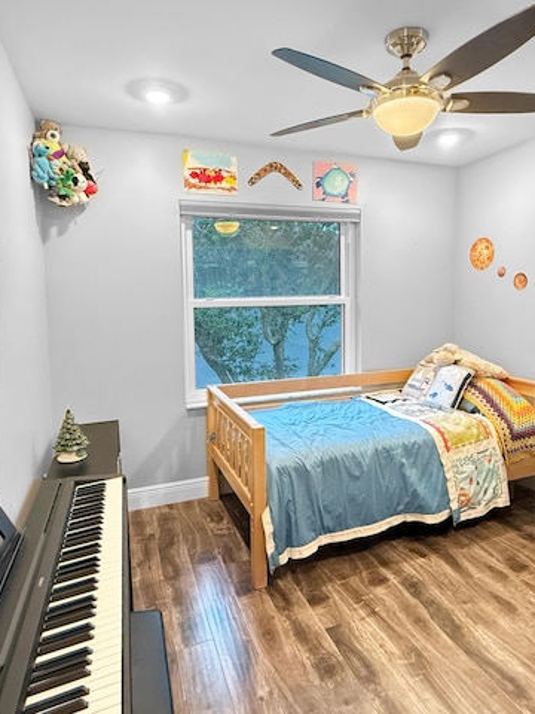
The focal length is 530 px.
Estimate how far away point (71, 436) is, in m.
2.37
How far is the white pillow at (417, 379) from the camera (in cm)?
391.5
